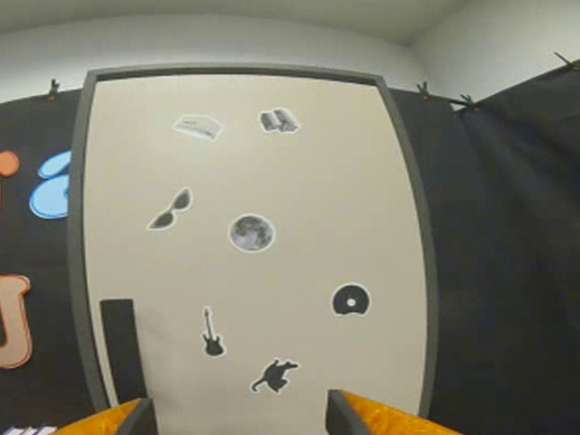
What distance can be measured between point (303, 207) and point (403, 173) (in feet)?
0.477

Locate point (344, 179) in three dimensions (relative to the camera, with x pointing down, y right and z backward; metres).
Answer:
(-0.049, 0.061, -0.399)

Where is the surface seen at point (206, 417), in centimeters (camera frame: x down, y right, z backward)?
(22.9, -8.0, -30.8)

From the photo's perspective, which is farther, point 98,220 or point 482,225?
point 482,225

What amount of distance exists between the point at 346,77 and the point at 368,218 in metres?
0.221

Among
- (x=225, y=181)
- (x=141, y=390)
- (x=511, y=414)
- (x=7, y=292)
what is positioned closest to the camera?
(x=141, y=390)

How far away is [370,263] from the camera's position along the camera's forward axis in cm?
38.4

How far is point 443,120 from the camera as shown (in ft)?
4.347

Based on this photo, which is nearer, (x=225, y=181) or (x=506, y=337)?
(x=225, y=181)

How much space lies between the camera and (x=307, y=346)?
34.6 centimetres

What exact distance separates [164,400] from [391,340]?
0.254m

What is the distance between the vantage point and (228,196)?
0.356 metres

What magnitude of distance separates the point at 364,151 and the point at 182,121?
0.207 metres

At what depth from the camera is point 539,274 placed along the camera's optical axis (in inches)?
39.43

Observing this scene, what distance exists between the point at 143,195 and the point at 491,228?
1.201 m

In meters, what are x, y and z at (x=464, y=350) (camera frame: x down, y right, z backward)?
(0.455, 0.581, -1.012)

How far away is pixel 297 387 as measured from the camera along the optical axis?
0.337 m

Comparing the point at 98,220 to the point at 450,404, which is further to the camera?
the point at 450,404

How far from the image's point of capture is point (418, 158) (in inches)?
47.10

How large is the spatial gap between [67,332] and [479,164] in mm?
1451

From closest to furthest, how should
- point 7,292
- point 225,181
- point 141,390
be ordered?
point 141,390, point 225,181, point 7,292

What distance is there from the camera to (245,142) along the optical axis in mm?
378

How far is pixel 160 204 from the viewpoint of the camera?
336mm
